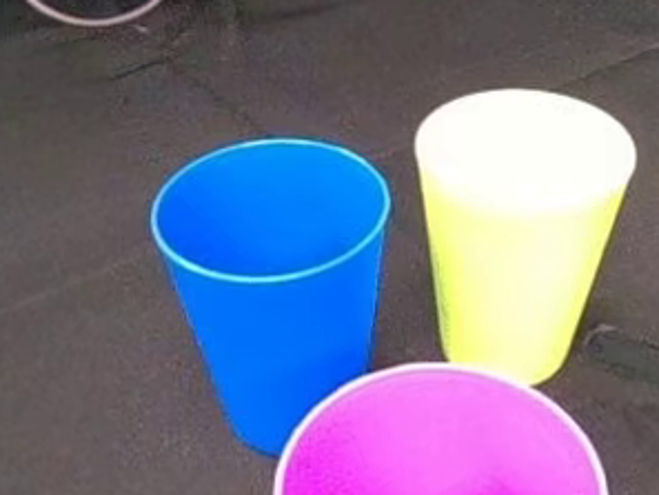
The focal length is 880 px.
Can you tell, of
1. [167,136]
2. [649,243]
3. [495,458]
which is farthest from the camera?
[167,136]

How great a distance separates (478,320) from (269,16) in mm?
309

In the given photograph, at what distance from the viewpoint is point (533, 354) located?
27.5 cm

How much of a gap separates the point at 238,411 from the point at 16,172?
0.200 meters

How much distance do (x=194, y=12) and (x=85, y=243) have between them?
0.712ft

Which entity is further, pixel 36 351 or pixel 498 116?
pixel 36 351

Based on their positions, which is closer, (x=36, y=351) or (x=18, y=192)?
(x=36, y=351)

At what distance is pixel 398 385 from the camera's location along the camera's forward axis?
18.8 cm

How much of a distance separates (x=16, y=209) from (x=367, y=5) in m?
0.248

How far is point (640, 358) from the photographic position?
296 millimetres

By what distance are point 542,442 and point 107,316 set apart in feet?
0.639

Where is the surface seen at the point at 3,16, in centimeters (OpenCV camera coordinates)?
(-19.0, -13.5, 53.7)

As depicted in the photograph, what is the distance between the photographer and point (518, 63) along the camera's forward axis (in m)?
0.467

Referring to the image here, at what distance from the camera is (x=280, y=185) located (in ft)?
0.880

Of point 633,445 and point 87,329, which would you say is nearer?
point 633,445

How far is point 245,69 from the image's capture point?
47.3 cm

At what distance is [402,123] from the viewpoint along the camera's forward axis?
1.396 feet

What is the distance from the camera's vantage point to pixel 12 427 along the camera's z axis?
0.952 feet

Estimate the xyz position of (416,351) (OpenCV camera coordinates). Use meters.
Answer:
(0.031, 0.037, 0.307)

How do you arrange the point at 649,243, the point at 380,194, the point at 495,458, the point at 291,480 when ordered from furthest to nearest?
the point at 649,243, the point at 380,194, the point at 495,458, the point at 291,480

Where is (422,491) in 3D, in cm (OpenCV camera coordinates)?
(2.3, 5.9, 20.8)

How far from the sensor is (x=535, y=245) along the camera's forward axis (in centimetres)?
23.9

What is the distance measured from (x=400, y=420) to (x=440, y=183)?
75 mm
